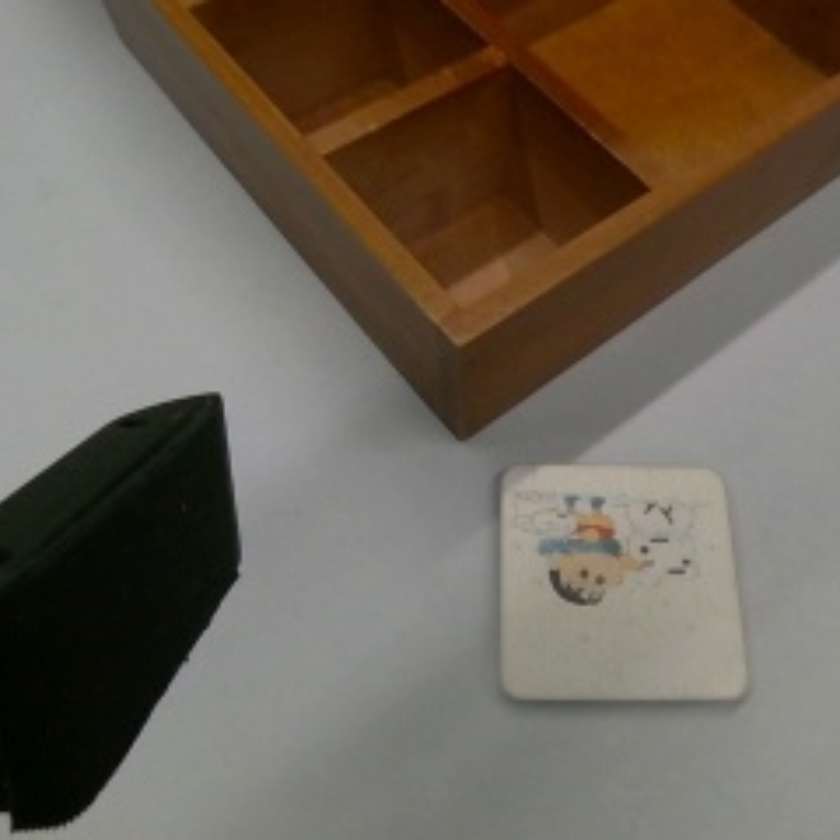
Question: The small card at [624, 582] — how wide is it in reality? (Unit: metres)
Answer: 0.058 m

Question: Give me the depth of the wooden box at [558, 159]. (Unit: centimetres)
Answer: 20.4 cm

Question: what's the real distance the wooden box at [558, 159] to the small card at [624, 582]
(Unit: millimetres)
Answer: 112 mm

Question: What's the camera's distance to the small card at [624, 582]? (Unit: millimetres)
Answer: 184 mm

